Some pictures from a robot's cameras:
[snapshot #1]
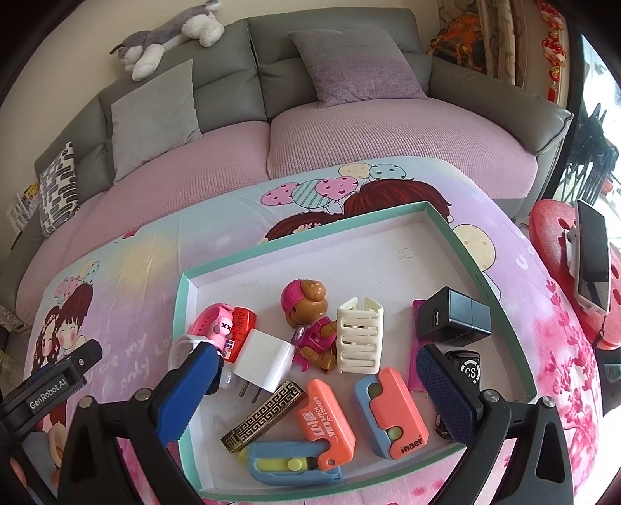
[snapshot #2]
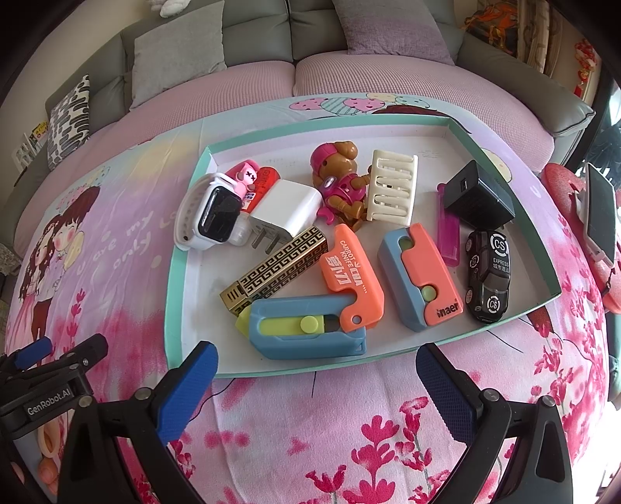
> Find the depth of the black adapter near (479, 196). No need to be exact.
~137mm
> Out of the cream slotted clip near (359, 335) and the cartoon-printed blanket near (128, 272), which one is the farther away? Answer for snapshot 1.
the cartoon-printed blanket
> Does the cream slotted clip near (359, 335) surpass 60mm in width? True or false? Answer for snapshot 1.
false
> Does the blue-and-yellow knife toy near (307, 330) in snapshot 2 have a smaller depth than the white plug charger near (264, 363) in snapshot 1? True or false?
true
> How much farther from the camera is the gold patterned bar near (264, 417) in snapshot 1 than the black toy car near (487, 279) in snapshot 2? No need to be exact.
23mm
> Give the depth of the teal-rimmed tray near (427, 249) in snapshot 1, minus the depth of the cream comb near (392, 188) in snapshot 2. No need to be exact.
91mm
